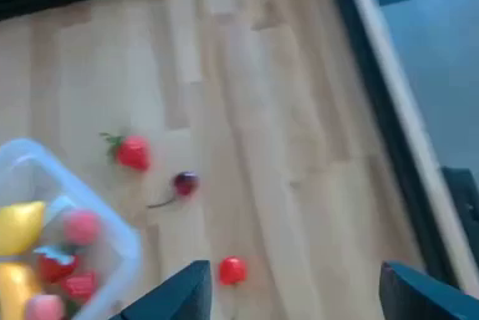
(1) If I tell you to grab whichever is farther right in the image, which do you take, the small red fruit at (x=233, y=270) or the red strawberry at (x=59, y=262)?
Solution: The small red fruit
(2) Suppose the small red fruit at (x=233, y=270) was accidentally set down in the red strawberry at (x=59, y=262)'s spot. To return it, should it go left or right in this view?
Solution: Right
